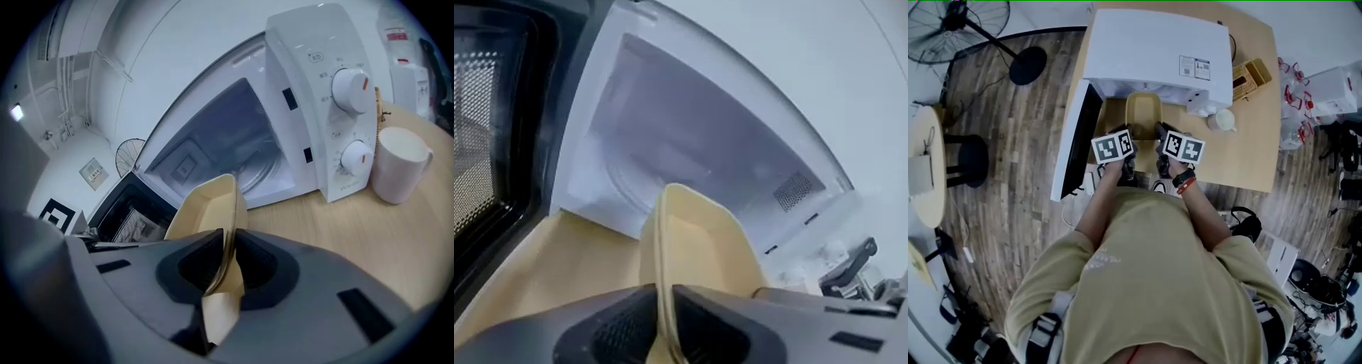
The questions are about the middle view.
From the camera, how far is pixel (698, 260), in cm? 16.9 centimetres
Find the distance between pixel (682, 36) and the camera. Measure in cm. 11.8 centimetres
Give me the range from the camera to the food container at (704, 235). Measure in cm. 19.8 centimetres
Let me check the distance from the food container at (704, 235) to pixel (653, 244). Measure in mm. 91 millimetres
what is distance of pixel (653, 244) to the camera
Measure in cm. 12.1 centimetres
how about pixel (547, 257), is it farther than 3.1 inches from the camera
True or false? true
